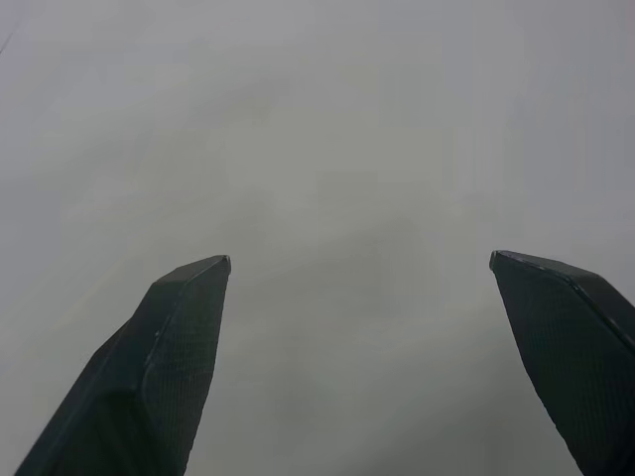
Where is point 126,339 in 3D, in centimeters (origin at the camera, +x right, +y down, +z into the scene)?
(-3.0, 1.6, 6.2)

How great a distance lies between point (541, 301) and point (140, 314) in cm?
7.6

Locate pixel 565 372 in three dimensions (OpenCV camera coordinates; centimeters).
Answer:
(4.5, 2.4, 7.0)

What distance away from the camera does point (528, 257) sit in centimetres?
8.8

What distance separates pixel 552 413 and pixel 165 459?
7.1 centimetres

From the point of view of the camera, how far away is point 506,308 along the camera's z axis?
9.2 centimetres

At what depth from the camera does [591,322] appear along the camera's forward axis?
0.07 meters

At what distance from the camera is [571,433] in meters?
0.07

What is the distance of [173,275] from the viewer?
3.17 inches

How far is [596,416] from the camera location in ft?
0.21

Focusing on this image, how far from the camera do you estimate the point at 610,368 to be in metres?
0.06

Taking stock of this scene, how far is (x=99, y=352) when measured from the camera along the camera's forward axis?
0.202ft

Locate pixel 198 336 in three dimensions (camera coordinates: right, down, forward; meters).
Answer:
(-0.023, 0.019, 0.077)

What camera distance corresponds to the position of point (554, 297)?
74 mm
